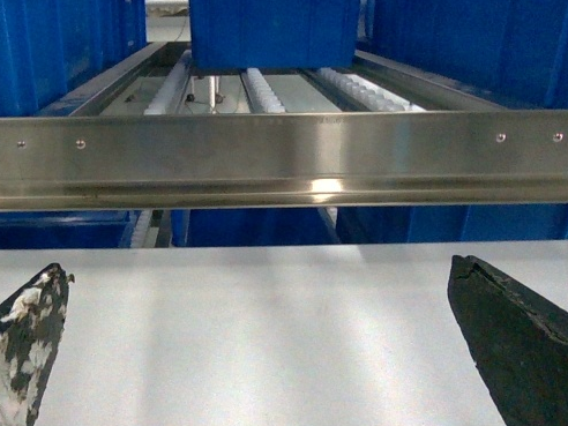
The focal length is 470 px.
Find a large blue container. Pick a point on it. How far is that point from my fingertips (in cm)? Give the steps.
Where the fingertips would meet: pixel (262, 274), depth ~ 10.0 cm
Large blue container: pixel (253, 22), depth ~ 88.9 cm
Forward = object depth - fingertip depth = 88.9 - 10.0 = 78.9 cm
Right of the fingertips ~ 5.1 cm
Down from the fingertips ~ -30.1 cm
Distance = sqrt(forward**2 + right**2 + down**2) = sqrt(78.9**2 + 5.1**2 + (-30.1)**2) = 84.6 cm
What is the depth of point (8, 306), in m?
0.082
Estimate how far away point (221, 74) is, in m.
0.976
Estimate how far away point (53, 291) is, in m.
0.091
